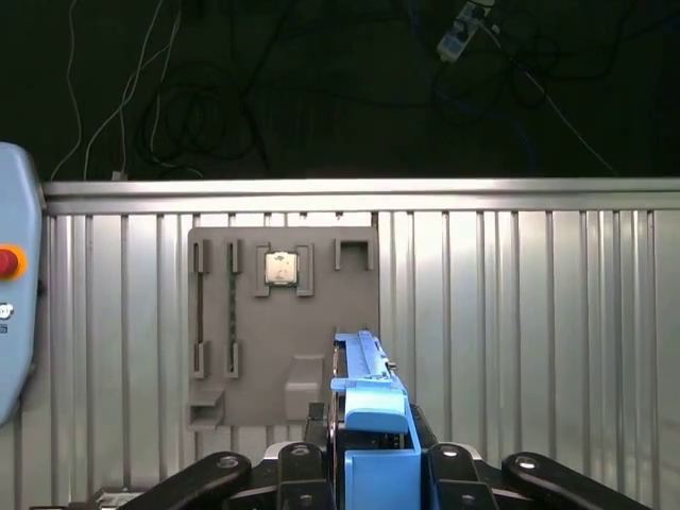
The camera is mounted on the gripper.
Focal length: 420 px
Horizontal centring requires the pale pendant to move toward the right.
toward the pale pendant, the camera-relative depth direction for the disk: farther
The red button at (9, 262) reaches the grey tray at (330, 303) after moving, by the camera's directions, 12.5 inches right, 1.8 inches down and 2.0 inches forward.
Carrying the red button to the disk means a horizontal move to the right in the frame.
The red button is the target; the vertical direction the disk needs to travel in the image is up.
